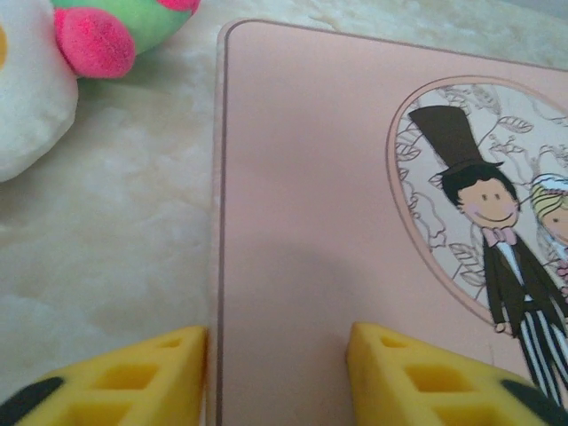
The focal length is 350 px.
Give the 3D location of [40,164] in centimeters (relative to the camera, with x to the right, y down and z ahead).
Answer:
(-12.8, -2.8, 18.6)

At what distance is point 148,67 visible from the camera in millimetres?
229

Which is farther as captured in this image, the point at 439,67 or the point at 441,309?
the point at 439,67

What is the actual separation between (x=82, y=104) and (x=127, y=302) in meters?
0.123

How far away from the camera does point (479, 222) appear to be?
0.119 m

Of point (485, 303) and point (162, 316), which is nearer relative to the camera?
point (485, 303)

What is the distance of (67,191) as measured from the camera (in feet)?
0.600

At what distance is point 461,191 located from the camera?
123 mm

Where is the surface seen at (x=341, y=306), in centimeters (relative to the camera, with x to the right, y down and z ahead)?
(1.7, 2.5, 9.5)

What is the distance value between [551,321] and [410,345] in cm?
6.3

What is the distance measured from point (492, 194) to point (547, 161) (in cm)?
3.6

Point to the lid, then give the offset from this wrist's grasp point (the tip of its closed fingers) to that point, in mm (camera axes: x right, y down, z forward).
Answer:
[311,222], offset (9, -32, 11)

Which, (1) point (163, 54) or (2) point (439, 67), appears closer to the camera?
(2) point (439, 67)

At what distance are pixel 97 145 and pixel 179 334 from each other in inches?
6.10

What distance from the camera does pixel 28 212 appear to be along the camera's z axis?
0.174m

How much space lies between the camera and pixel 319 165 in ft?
0.377

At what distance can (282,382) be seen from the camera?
83 mm

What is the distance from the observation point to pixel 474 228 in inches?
4.60
